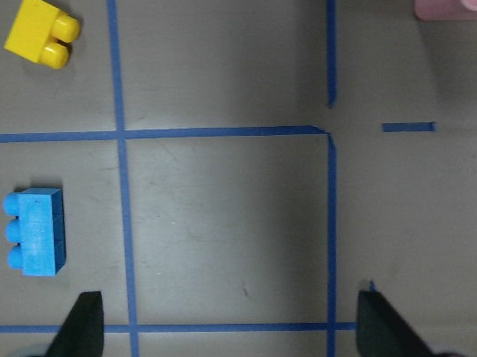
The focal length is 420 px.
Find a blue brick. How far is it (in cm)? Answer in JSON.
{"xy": [37, 231], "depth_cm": 46.3}
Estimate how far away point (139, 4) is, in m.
0.458
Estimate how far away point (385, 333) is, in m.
0.123
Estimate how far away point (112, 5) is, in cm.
45.9
